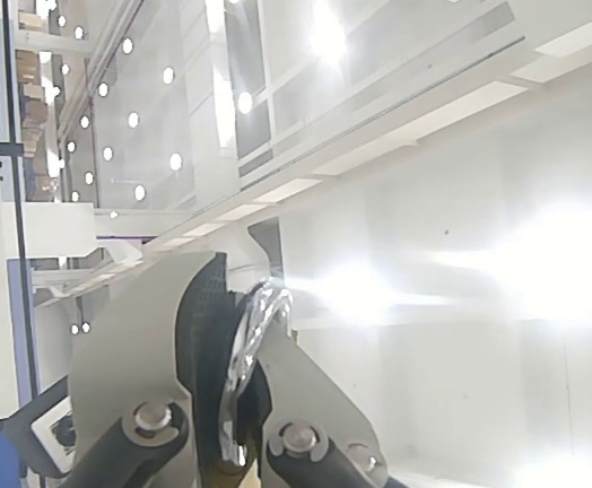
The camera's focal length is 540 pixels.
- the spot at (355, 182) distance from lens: 522.2 cm
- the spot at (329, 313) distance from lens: 527.2 cm
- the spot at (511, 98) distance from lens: 451.9 cm
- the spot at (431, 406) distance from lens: 454.9 cm
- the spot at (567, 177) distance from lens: 414.6 cm
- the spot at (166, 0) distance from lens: 588.8 cm
